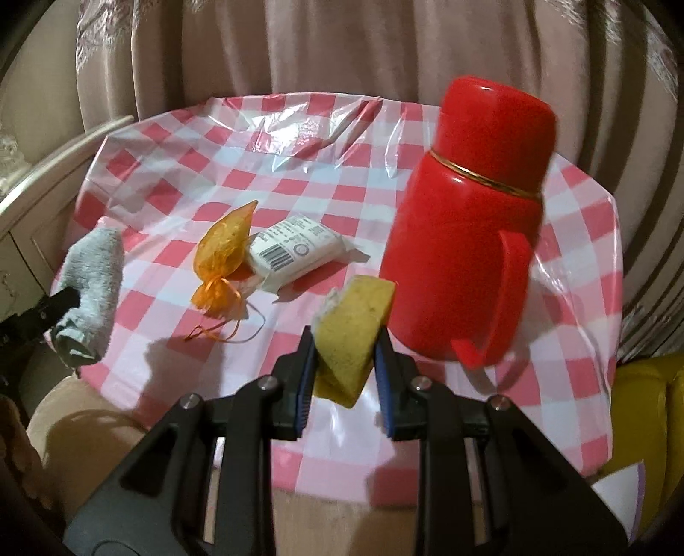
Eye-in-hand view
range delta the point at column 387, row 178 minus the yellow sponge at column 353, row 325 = 37.8 cm.
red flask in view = Yes.
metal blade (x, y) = Not in this picture.
